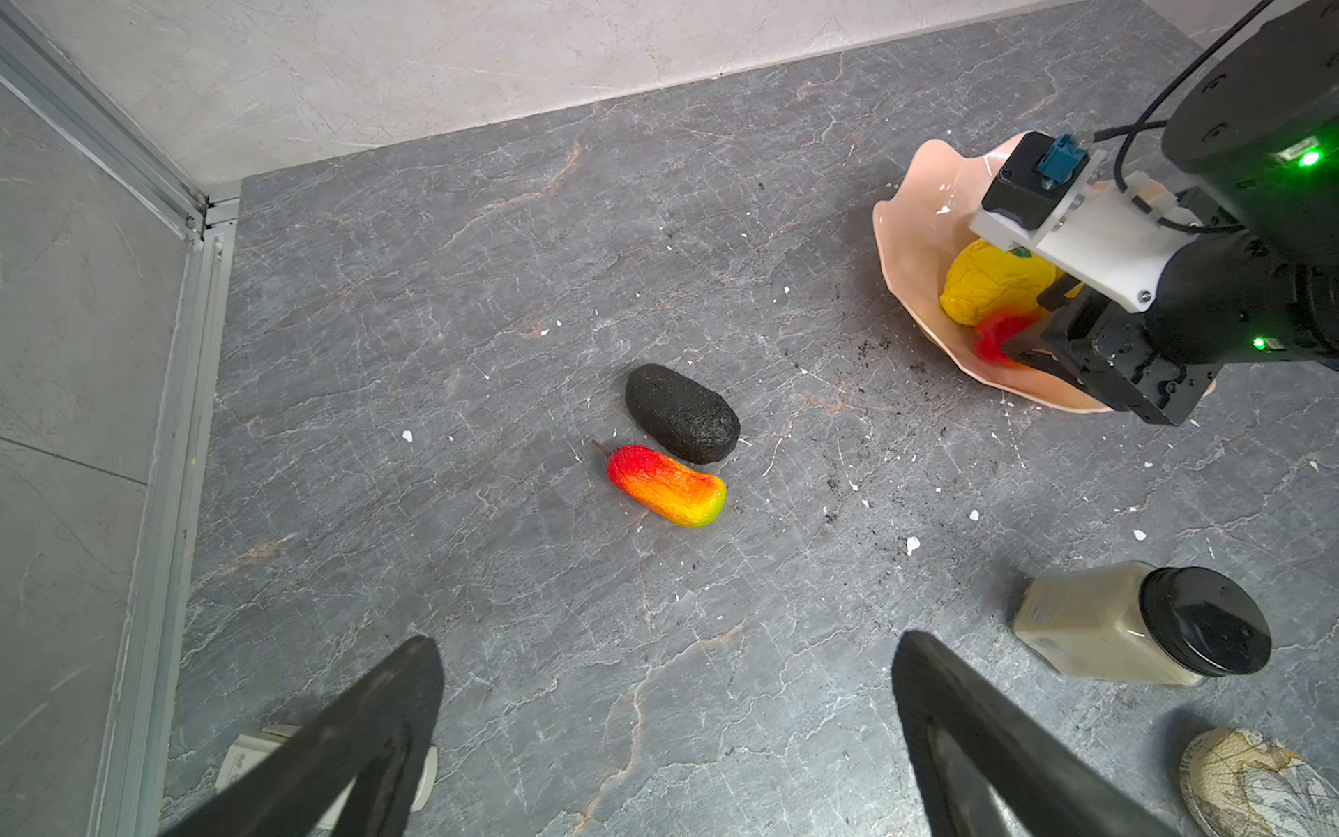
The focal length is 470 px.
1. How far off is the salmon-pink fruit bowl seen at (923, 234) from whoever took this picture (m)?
0.420 m
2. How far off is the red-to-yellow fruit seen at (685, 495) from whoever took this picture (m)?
0.313 m
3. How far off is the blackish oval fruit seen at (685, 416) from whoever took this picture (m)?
0.323 m
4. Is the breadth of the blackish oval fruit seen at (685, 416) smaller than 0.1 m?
yep
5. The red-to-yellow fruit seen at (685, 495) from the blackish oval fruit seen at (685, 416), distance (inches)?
2.0 in
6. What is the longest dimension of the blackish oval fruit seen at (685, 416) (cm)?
8.8 cm
